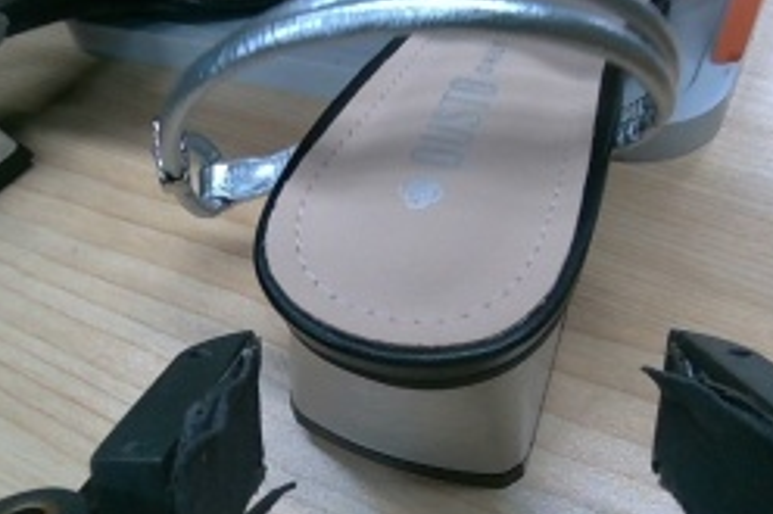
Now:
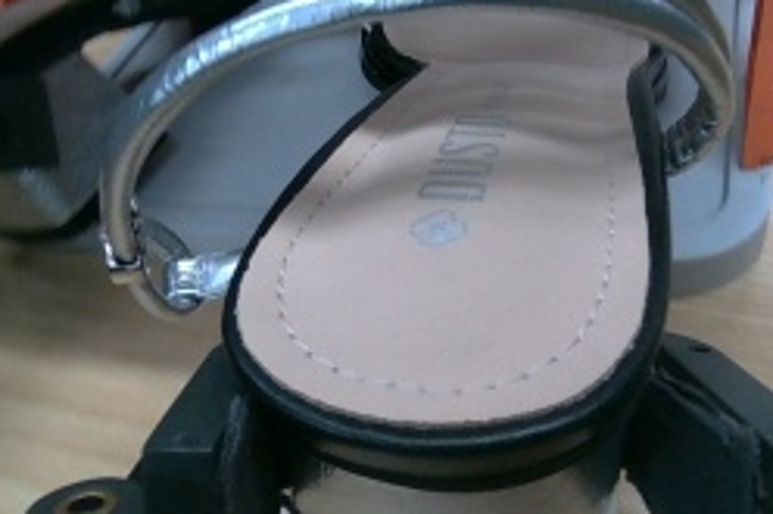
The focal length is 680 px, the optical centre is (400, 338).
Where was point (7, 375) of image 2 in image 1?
[54, 151]
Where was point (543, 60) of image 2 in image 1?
out of view
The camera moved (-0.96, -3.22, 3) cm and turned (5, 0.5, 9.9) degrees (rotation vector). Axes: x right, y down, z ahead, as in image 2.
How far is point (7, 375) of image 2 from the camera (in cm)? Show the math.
In image 1: (54, 151)
Lens distortion: small
Corrected for the turn = (54, 151) rotated by (-5, -0.5, -9.9) degrees = (30, 274)
Parallax in y = 274 - 375 = -101 px
Pixels from centre = 274 - 338 = -64 px
Depth = (focal length × move down - pixels from centre × move ahead) / parallax = (680 × (-3.22) - (-64) × 3) / (-101) = (-2189.6 - (-192)) / (-101) = -1997.6 / (-101) = 19.8 cm
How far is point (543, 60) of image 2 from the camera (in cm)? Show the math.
In image 1: out of view, so can't triangulate
Estimated depth ≈ 11.0 cm
